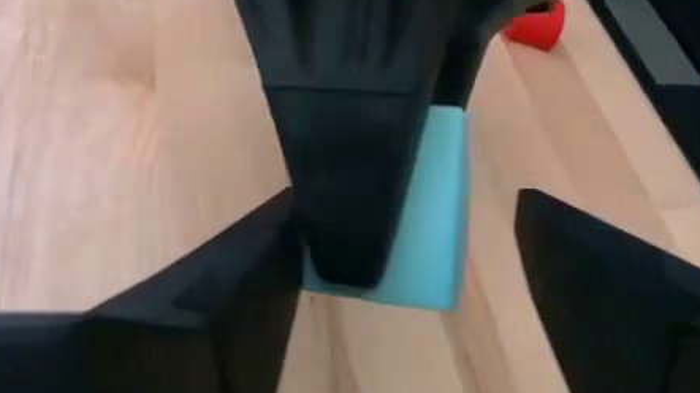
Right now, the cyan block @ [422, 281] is 2 centimetres from the gripper tips.
